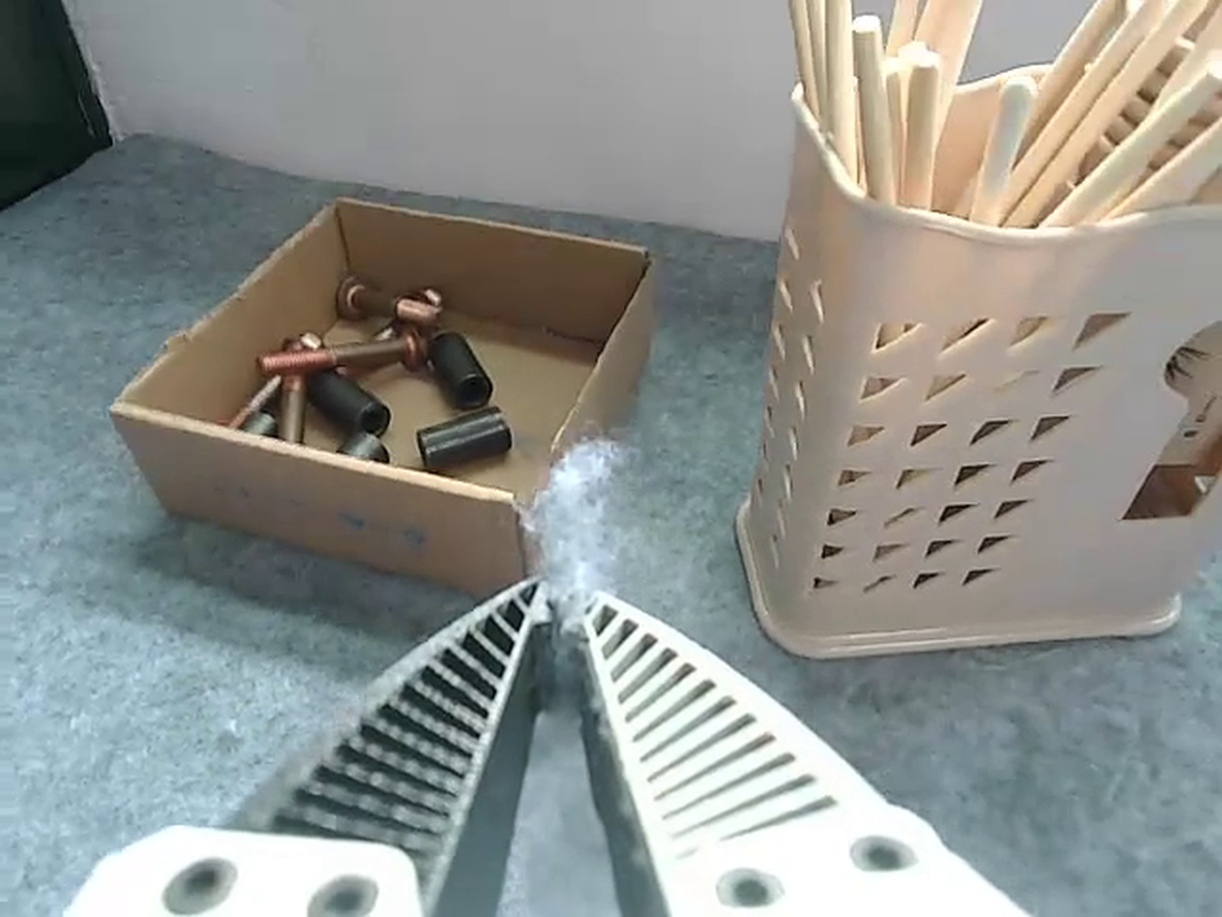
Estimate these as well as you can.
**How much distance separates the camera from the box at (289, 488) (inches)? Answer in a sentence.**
From where the picture was taken, the box at (289, 488) is about 11.4 inches away.

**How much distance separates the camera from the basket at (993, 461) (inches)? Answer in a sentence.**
From where the picture was taken, the basket at (993, 461) is about 8.8 inches away.

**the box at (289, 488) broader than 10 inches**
No.

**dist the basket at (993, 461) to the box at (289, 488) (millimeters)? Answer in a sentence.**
The straight-line distance between the basket at (993, 461) and the box at (289, 488) is 217 millimeters.

